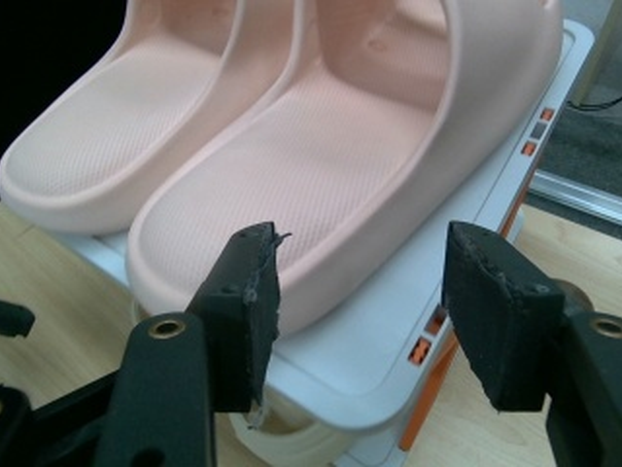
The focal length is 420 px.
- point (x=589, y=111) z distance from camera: 1325 mm
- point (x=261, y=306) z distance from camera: 79 mm
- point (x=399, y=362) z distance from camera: 142 mm
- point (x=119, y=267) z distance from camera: 186 mm
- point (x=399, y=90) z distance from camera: 203 mm
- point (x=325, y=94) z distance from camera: 202 mm
